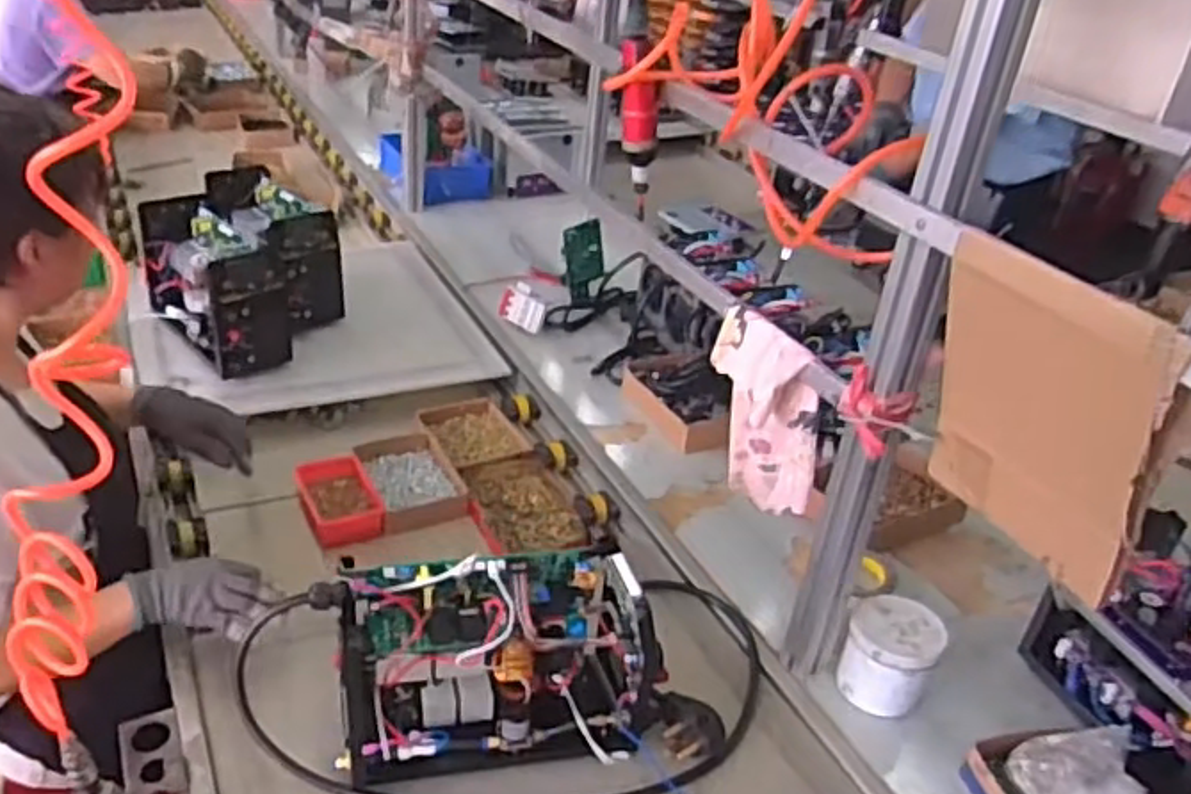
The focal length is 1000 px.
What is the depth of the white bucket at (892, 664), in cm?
107.7
